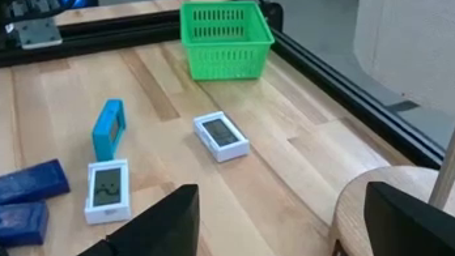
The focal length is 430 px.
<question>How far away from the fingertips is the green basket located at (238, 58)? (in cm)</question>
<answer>The green basket located at (238, 58) is 44 cm away.</answer>
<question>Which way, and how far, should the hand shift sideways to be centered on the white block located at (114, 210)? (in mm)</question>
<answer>Should be 123 mm left.</answer>
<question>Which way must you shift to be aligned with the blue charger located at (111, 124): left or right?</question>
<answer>Should be left.</answer>
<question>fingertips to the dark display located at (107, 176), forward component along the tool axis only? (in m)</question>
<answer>Looks like 0.24 m.</answer>
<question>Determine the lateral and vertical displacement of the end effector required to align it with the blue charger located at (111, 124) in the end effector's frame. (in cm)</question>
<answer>Aligning the claw with the blue charger located at (111, 124) in the gripper's frame takes 15 cm left and 8 cm down.</answer>
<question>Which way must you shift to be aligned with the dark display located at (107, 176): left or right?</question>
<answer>Confirmed: left.</answer>
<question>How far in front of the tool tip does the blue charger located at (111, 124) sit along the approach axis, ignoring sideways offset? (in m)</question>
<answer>It's 0.29 m.</answer>
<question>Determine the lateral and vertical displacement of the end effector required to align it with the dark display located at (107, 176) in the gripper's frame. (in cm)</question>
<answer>To center the dark display located at (107, 176) on the tool axis, the gripper moves 14 cm left and 11 cm down.</answer>
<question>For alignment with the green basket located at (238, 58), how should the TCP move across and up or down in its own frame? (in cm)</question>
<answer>To line the gripper up with the green basket located at (238, 58) in its own frame, it should move 3 cm left and 4 cm down.</answer>
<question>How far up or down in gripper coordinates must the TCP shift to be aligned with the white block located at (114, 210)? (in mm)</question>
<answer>In the gripper's frame, the vertical correction needed to align with the white block located at (114, 210) is 124 mm down.</answer>
